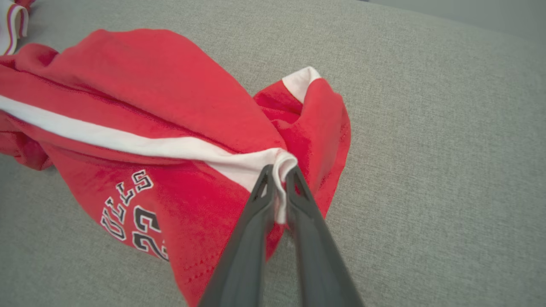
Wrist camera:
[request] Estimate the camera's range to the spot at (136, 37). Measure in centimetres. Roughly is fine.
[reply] approximately 14 cm
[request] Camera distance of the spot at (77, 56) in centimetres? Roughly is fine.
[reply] approximately 13 cm
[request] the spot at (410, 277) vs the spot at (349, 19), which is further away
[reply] the spot at (349, 19)
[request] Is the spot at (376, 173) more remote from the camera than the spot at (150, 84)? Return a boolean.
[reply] true
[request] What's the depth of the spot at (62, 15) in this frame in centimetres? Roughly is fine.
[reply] approximately 27 cm
